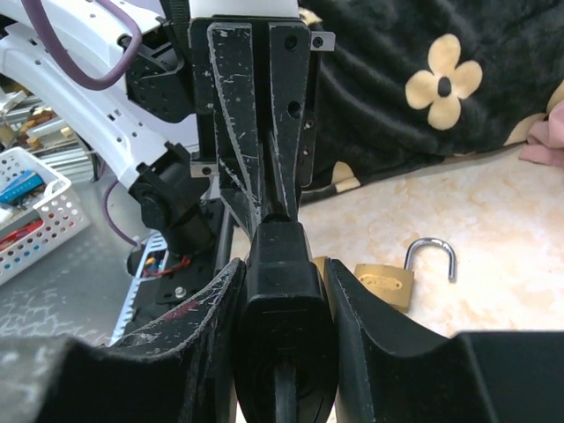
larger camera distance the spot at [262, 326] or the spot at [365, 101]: The spot at [365, 101].
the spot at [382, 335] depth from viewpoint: 7.6 centimetres.
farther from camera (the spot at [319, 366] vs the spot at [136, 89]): The spot at [136, 89].
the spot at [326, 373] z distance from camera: 9.6 centimetres.
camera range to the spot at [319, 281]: 10.4 centimetres.
